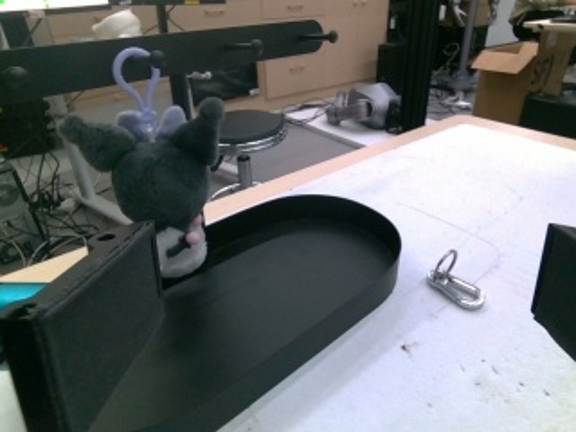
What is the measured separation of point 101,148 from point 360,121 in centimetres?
232.9

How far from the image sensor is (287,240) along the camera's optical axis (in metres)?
0.38

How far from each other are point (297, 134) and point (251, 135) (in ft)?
4.44

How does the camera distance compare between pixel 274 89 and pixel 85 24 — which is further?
pixel 274 89

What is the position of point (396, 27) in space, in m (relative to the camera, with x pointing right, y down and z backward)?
(0.956, -1.649, -3.348)

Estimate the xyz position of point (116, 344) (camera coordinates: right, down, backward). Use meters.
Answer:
(-0.031, 0.024, -0.073)

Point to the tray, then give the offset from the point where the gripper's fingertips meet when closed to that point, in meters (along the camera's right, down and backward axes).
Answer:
(287, 278), offset (-0.016, 0.047, -0.225)

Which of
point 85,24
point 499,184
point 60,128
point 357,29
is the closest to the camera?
point 60,128

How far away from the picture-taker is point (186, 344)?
0.911ft

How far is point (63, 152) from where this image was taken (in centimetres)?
242.1

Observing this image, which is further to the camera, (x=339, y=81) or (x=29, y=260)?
(x=339, y=81)

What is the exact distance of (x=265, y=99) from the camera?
2.93 m

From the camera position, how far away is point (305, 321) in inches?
11.50

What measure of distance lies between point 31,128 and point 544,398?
270.3 centimetres

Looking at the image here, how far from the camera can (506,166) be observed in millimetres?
516

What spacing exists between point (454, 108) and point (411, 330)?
9.876 feet

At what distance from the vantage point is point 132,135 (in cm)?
25.4

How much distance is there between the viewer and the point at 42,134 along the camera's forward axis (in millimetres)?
2341
